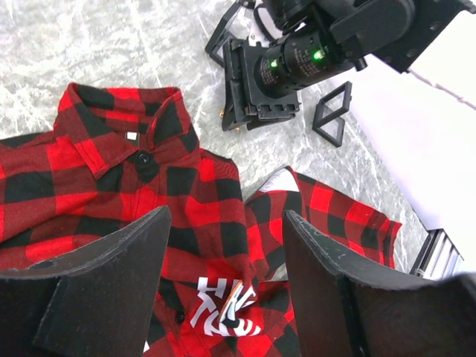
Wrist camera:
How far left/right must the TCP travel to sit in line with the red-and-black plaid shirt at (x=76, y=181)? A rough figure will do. left by 6 in
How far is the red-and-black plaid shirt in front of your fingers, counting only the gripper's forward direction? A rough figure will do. 4 in
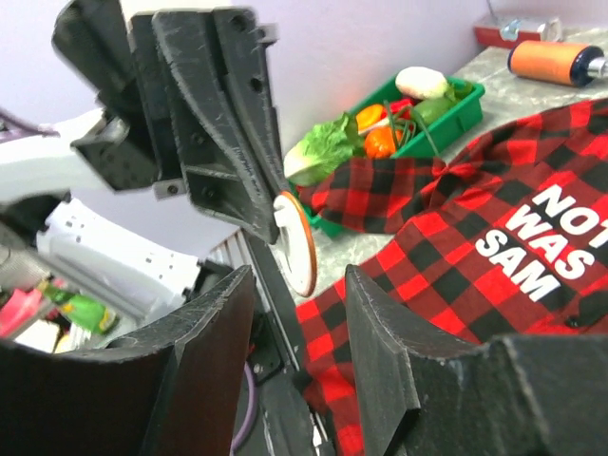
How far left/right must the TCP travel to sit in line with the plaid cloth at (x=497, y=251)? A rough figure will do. right by 9 in
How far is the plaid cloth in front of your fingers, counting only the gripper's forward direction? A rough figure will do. 7 in
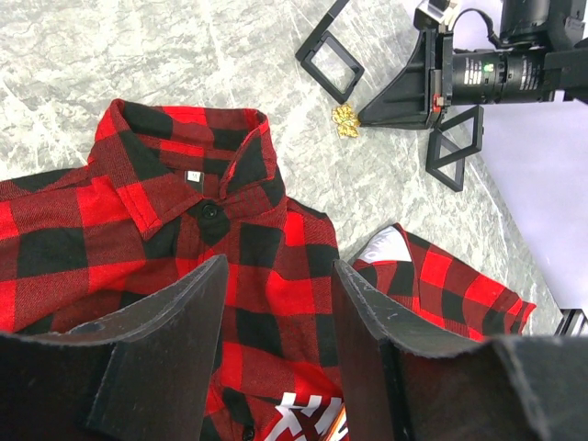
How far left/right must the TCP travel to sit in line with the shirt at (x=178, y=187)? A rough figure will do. left by 3 in
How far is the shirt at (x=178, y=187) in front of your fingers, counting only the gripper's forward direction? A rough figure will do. 5 in
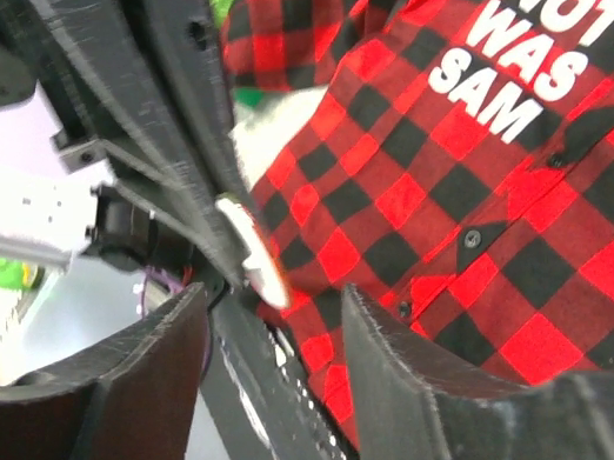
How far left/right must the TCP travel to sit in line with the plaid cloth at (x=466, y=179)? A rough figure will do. right by 6 in
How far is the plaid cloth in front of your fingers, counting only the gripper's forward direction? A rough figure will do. 8 in
